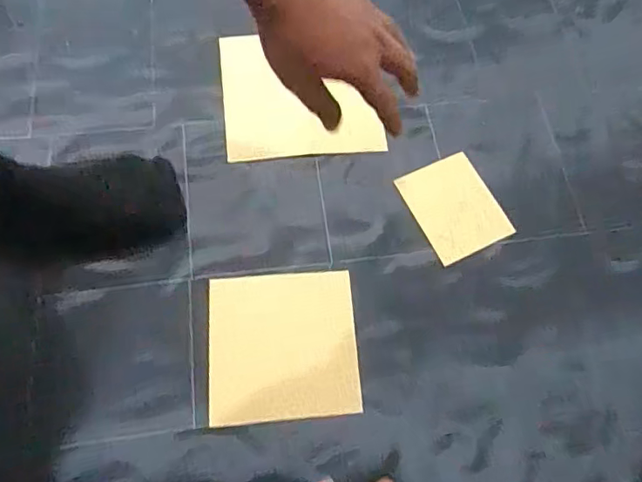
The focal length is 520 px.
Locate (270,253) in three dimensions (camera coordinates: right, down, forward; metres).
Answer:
(-0.056, 0.014, 0.588)

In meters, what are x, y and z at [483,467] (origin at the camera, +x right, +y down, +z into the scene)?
(0.184, 0.257, 0.577)

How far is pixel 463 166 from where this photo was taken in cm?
62.2

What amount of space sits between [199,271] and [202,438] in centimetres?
17.7

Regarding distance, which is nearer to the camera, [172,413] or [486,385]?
[172,413]

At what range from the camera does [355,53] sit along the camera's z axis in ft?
1.15

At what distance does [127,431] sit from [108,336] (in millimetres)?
105

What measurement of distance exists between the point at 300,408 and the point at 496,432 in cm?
24.7

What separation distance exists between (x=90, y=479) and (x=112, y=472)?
20 millimetres

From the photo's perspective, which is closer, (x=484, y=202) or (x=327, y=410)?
(x=327, y=410)

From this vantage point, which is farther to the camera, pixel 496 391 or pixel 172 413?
pixel 496 391

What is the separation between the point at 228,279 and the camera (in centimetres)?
56.1

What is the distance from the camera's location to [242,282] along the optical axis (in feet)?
1.84

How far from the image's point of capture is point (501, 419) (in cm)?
59.8

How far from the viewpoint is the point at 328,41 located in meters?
0.34

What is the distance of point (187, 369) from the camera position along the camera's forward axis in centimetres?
53.2

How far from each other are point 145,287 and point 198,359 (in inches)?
3.96

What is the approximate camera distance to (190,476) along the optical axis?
0.53 m

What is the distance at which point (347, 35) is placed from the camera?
34.6 cm

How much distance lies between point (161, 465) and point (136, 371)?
0.10 metres

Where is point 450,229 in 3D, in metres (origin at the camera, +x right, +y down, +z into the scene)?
(0.149, -0.013, 0.593)
